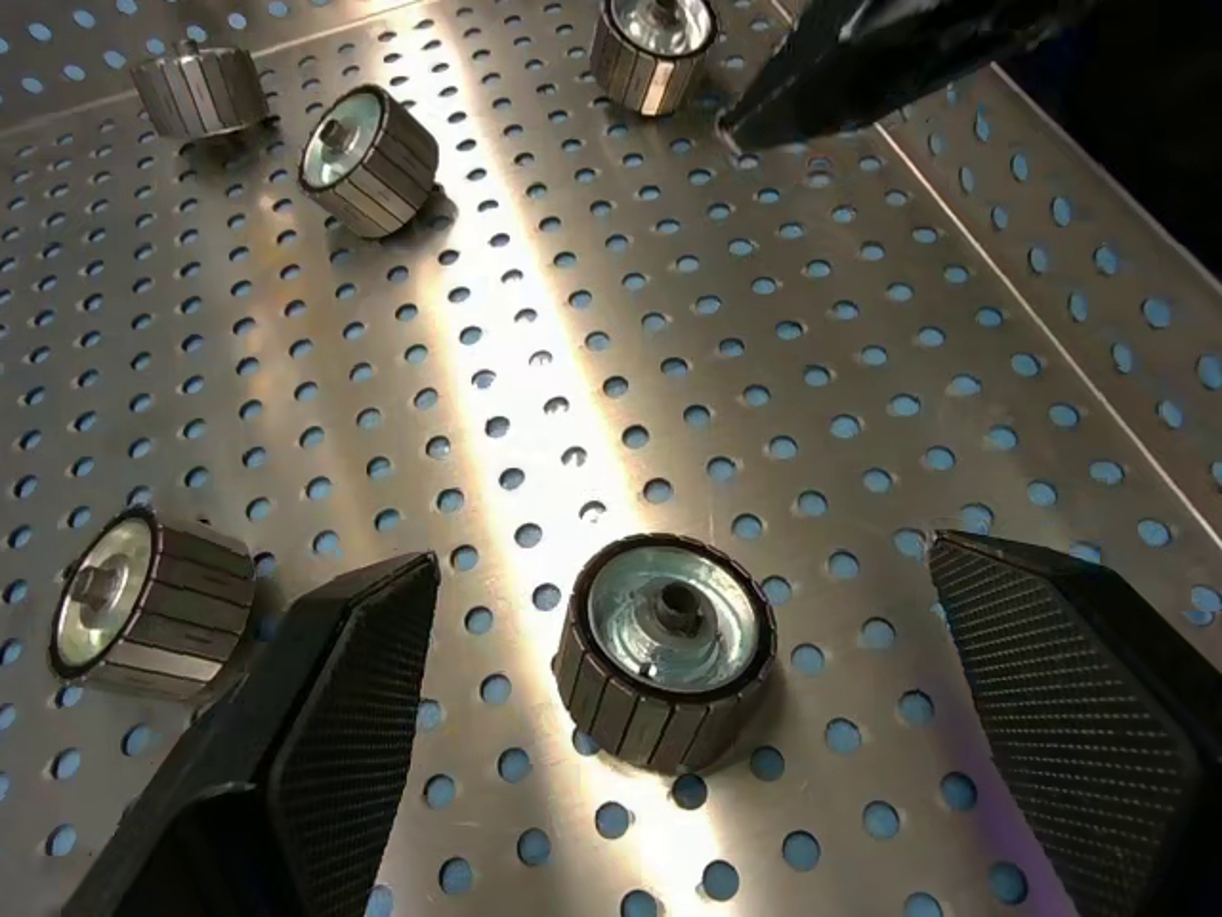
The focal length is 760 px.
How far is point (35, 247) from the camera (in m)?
0.245
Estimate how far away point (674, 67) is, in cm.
22.3
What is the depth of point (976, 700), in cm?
9.4
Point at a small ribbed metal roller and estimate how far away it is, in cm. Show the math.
Location: (669, 640)
Edges: (628, 762), (700, 544)
Span in pixels = √((700 − 628)² + (762 − 544)²) = 230 px
True span ≈ 4.2 cm
Depth = focal length × true span ÷ span in pixels = 760 × 4.2 ÷ 230 = 13.9 cm
